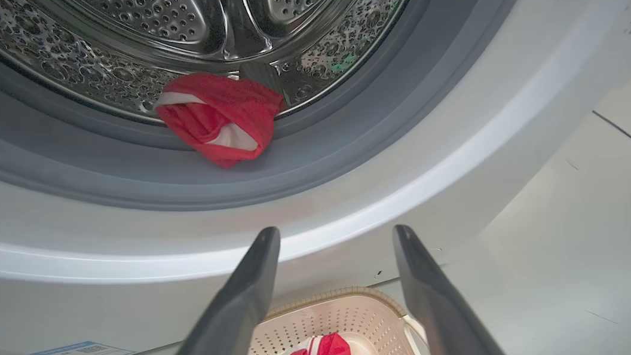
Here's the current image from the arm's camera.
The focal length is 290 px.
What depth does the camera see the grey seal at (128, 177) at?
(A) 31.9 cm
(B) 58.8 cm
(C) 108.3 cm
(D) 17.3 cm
D
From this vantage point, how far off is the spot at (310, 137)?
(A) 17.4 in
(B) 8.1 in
B
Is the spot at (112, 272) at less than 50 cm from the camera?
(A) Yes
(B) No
A
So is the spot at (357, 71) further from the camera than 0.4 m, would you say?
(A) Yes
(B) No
B
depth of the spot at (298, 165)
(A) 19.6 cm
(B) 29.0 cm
A
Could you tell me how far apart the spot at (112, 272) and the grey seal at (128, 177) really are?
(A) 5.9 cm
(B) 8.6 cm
B
